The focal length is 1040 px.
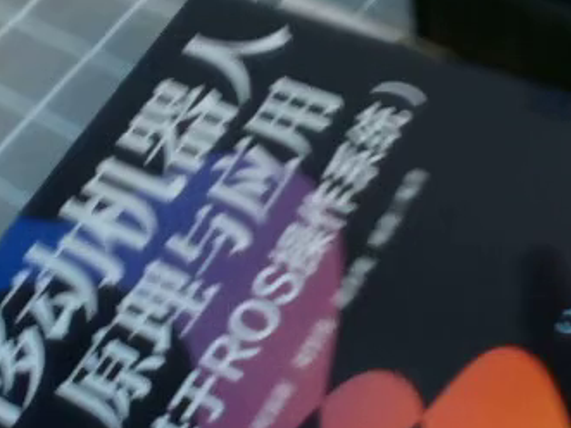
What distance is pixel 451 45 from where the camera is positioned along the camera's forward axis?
0.370 m

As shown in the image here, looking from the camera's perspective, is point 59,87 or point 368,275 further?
point 59,87

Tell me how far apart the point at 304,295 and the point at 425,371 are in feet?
0.127

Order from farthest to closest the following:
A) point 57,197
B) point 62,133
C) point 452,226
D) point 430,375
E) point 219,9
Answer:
1. point 62,133
2. point 219,9
3. point 57,197
4. point 452,226
5. point 430,375

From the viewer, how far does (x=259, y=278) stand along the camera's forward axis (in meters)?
0.280

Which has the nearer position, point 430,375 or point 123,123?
point 430,375

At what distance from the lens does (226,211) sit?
0.295 meters

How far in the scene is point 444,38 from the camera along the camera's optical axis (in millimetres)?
371

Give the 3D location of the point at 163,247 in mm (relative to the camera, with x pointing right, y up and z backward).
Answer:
(-34, -9, -292)

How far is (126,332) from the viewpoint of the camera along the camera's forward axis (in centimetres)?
27.8

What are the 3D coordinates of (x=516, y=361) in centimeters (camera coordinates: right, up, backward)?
(5.6, -3.6, -25.3)

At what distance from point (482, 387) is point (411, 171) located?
0.222ft

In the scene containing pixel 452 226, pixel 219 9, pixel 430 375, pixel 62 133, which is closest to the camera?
pixel 430 375

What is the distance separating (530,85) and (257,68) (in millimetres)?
81

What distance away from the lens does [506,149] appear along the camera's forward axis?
0.947ft

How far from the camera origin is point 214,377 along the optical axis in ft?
0.869

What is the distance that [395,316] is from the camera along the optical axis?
0.872 ft

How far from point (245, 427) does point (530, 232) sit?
0.089 m

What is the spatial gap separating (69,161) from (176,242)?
0.051m

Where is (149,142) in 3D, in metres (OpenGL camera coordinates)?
(-0.041, 0.021, -0.316)

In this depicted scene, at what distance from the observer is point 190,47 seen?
0.335 metres

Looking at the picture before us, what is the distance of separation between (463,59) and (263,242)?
0.124 meters

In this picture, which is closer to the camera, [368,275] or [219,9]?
[368,275]
